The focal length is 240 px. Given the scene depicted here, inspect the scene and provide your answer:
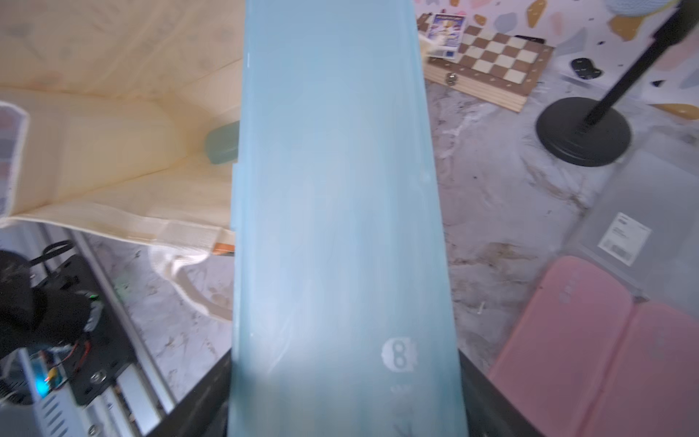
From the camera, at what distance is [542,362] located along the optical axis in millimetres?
249

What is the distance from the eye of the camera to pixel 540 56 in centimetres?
39.8

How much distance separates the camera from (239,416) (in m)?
0.07

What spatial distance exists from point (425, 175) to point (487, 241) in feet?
0.92

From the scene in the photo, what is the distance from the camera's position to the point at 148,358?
30.9cm

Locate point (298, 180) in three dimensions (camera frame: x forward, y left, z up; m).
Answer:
(0.087, 0.016, 0.012)

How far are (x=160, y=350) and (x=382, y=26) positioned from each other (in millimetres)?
401

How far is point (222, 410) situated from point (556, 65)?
63.6 centimetres

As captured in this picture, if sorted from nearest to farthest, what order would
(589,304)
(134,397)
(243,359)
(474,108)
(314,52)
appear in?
(243,359)
(314,52)
(589,304)
(134,397)
(474,108)

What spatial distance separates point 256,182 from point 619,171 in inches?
18.75

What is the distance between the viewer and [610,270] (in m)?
0.27

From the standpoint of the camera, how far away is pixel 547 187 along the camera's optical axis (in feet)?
1.11

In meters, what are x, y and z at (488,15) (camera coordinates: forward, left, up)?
(0.460, -0.272, 0.354)

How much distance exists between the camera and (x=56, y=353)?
31.4 cm

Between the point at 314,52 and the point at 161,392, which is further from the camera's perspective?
the point at 161,392

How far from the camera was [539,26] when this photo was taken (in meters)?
0.42

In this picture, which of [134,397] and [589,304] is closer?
[589,304]

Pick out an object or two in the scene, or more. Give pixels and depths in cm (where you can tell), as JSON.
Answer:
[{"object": "teal pencil case", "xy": [221, 146]}, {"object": "pale blue pencil case", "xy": [340, 189], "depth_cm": 8.6}]
